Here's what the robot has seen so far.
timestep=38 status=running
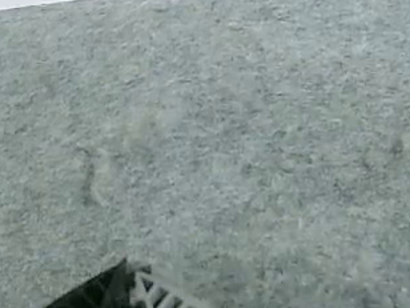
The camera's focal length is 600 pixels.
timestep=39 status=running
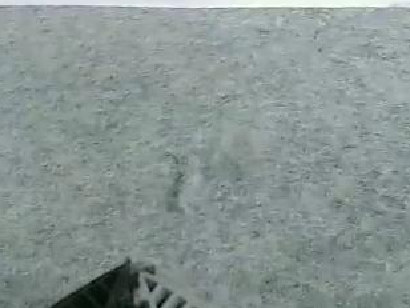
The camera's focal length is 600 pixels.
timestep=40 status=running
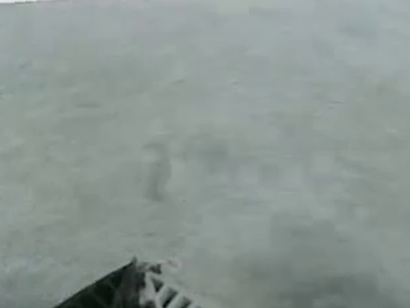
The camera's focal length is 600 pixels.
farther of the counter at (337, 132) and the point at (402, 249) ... The counter at (337, 132)
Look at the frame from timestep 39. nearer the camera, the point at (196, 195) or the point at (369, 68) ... The point at (196, 195)
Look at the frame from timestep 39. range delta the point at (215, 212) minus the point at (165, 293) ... 140 mm
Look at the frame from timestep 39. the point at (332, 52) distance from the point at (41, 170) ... 183 mm
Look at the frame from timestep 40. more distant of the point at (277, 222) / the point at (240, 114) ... The point at (240, 114)
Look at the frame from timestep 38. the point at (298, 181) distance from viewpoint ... 256 mm
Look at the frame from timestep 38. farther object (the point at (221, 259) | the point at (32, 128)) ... The point at (32, 128)
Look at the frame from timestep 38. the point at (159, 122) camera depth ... 296 mm
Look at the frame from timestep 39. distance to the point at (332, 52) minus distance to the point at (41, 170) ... 79 mm
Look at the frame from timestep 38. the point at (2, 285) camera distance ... 229 mm
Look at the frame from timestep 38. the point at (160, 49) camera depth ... 345 mm
